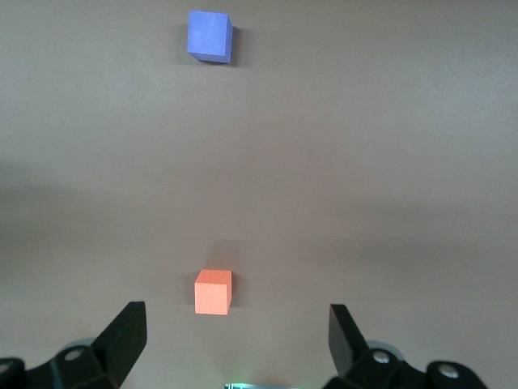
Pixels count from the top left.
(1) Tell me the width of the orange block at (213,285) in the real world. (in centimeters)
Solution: 6.6 cm
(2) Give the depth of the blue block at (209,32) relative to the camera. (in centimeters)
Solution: 47.9 cm
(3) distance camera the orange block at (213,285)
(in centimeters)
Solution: 57.6 cm
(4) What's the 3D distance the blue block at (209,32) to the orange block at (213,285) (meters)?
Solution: 0.427 m
